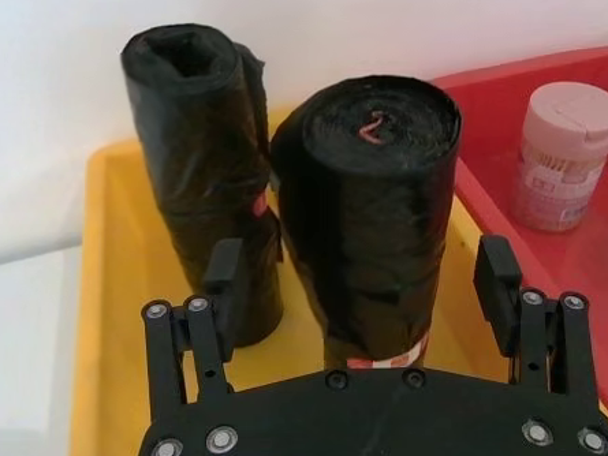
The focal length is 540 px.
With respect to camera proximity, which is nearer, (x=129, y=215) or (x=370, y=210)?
(x=370, y=210)

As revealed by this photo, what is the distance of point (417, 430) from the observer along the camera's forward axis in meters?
0.104

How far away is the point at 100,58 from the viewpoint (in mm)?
282

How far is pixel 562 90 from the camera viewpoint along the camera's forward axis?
308mm

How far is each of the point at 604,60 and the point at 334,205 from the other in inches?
12.78

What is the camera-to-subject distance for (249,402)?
0.373ft

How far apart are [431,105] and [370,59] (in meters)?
0.196

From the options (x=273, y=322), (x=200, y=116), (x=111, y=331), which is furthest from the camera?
(x=273, y=322)

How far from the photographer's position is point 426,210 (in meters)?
0.149

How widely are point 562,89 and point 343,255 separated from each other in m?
0.225

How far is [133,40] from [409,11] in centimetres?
18.8

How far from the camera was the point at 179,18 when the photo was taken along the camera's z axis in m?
0.282

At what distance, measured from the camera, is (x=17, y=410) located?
0.951ft

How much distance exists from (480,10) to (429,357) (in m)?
0.228

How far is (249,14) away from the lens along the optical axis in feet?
0.965

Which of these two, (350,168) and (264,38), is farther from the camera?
(264,38)

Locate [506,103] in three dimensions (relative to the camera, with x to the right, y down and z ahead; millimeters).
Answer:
(144, -89, 369)

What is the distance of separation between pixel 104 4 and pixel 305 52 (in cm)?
11.3

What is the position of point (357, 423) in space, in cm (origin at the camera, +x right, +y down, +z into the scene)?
(1.1, 3.9, 10.7)

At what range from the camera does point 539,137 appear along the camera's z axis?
0.979 ft

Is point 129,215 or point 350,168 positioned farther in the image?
point 129,215

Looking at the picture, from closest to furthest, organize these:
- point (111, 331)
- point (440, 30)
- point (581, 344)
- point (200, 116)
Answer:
1. point (581, 344)
2. point (200, 116)
3. point (111, 331)
4. point (440, 30)

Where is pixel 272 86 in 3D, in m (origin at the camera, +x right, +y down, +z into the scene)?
(-0.019, -0.086, 0.327)
